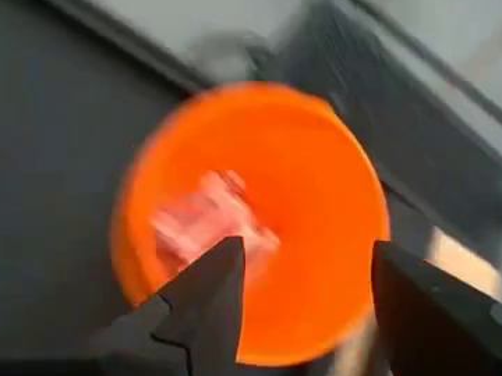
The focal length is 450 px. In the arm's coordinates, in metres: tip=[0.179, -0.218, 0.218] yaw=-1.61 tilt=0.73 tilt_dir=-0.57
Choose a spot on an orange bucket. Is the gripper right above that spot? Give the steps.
Orange bucket: pixel (254, 128)
Where the gripper would land: (149, 279)
Offset right in the picture: about 0.047 m
Offset up in the picture: about 0.094 m
Picture right, in the arm's axes = (cos(yaw), sin(yaw)) = (cos(-1.61), sin(-1.61)) = (-0.039, -0.999)
Picture up, in the arm's axes = (-sin(yaw), cos(yaw)) = (0.999, -0.039)
Move = offset right * picture right + offset up * picture up = 0.047 * (-0.039, -0.999) + 0.094 * (0.999, -0.039) = (0.092, -0.051) m
New position = tip + move = (0.179, -0.218) + (0.092, -0.051) = (0.271, -0.269) m
Length of the move = sqrt(0.092^2 + (-0.051)^2) = 0.105 m
Lined up (within 0.02 m)? 0.105 >= 0.02, so no
